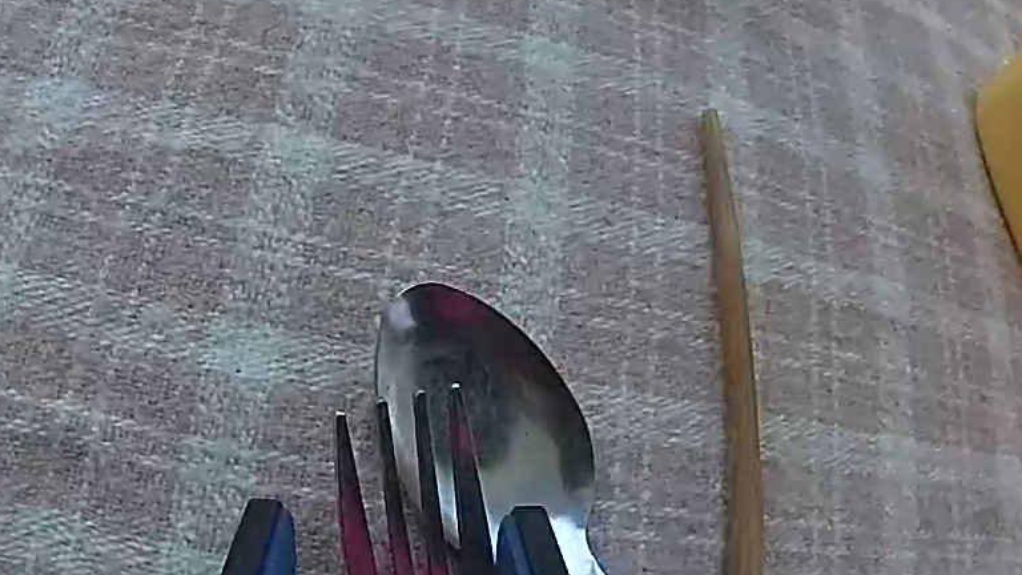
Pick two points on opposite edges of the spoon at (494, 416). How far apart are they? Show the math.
Real size ≈ 5.1 cm
Edge pixels: (398, 295), (586, 532)
Size in the image = √((586 - 398)² + (532 - 295)²) = 303 px
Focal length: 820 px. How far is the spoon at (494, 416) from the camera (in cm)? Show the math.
Distance = focal length × real size / size in the image = 820 × 5.1 / 303 = 13.8 cm
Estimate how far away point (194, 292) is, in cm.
13.9
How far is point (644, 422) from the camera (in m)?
0.149
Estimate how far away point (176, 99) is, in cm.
15.0
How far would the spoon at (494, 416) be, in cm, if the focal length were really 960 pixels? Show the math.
Distance = focal length × real size / size in the image = 960 × 5.1 / 303 = 16.2 cm
